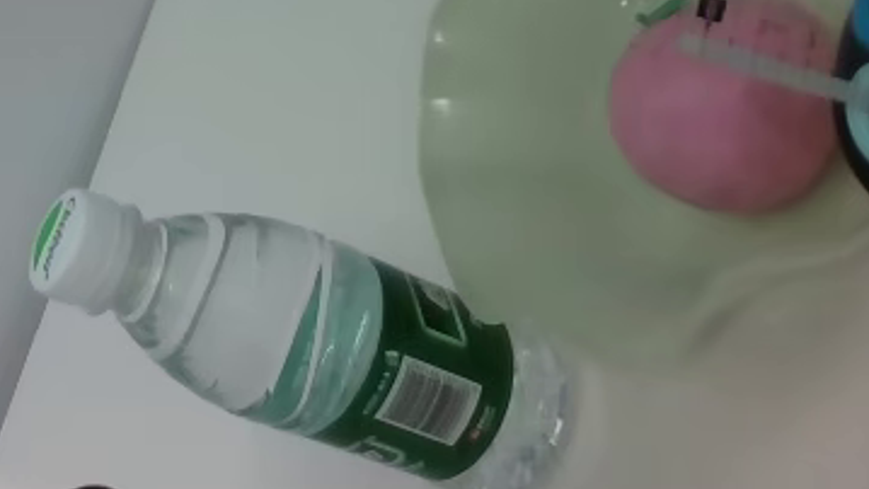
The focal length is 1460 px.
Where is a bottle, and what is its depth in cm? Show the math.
Pixel: (298, 335)
Opposite edges: (264, 423), (341, 245)
Size in the image = √((341 - 264)² + (423 - 245)²) = 194 px
Physical size ≈ 5.7 cm
Distance from the camera = focal length × physical size / size in the image = 1460 × 5.7 / 194 = 42.9 cm
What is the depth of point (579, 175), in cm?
48.4
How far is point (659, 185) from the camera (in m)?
0.425
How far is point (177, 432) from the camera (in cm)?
67.0
